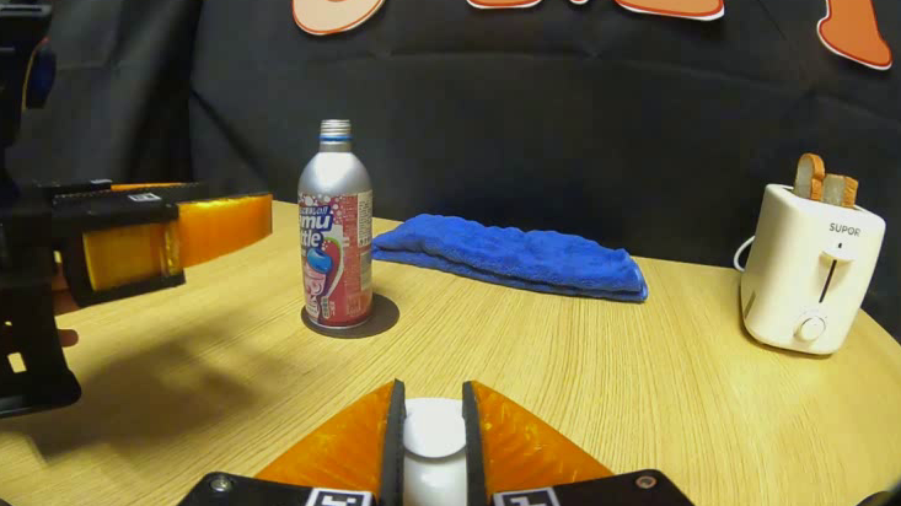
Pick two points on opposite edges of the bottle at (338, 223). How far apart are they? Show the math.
Actual span: about 5.9 cm
Edges: (299, 223), (370, 223)
Span in pixels = 370 - 299 = 71 px
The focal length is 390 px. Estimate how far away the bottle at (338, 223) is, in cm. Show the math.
Distance = focal length * actual span / span in pixels = 390 * 5.9 / 71 = 32.4 cm
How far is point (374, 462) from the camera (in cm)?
9.1
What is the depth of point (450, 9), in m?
0.525
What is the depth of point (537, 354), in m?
0.305
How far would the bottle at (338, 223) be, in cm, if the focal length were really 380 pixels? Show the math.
Distance = focal length * actual span / span in pixels = 380 * 5.9 / 71 = 31.6 cm
